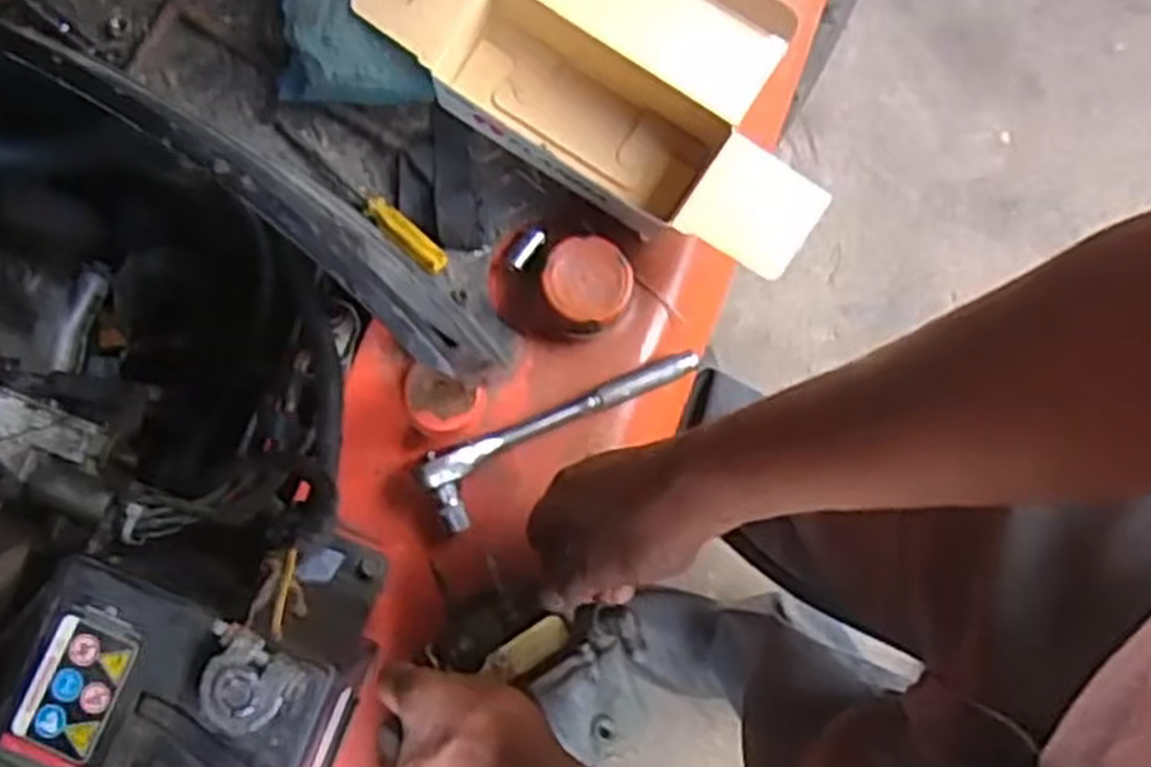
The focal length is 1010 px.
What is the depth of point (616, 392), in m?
0.619
